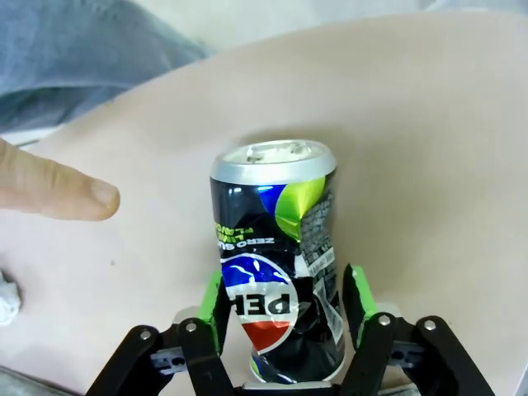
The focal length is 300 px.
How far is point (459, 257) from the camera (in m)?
0.145
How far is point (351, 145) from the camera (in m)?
0.138
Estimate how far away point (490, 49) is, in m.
0.110
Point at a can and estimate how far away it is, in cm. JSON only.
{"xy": [272, 193], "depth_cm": 10.2}
